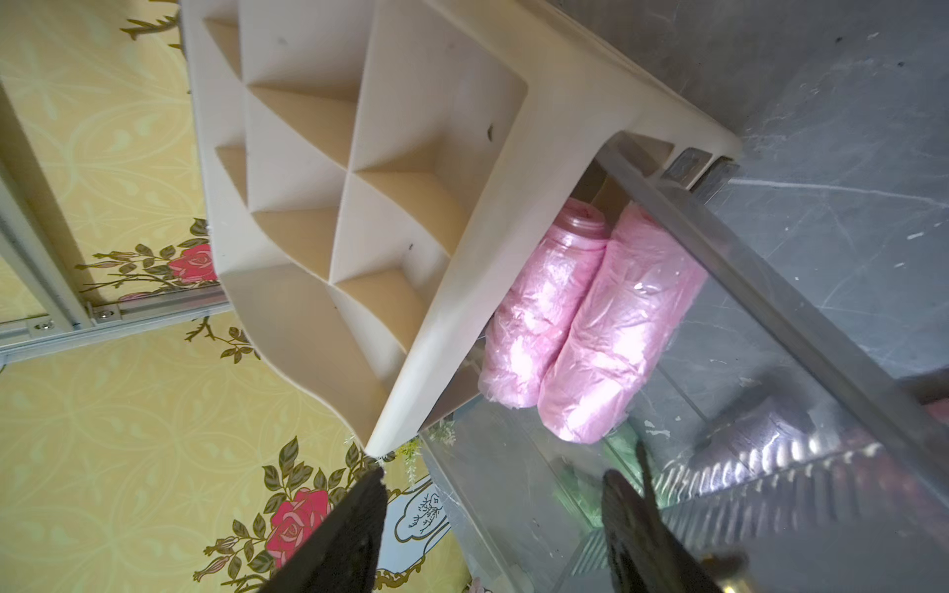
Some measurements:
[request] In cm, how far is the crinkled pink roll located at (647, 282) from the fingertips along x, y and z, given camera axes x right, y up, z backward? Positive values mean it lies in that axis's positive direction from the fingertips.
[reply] (5.9, 5.6, -2.8)
